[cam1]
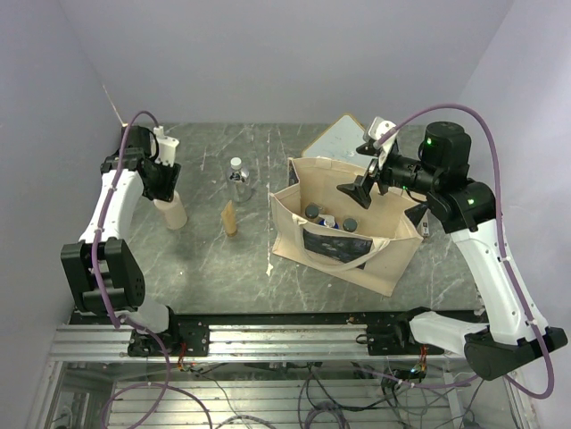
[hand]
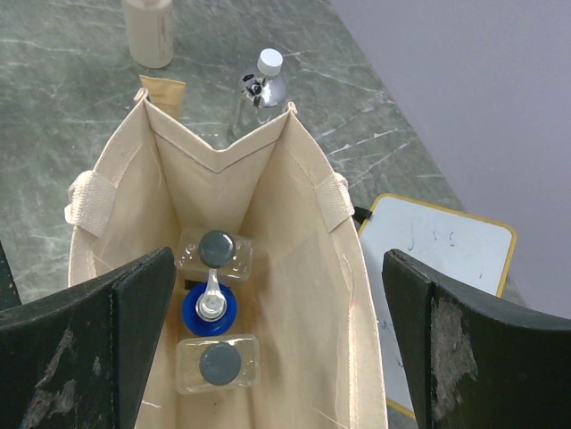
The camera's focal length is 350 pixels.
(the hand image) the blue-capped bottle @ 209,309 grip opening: 5 cm.
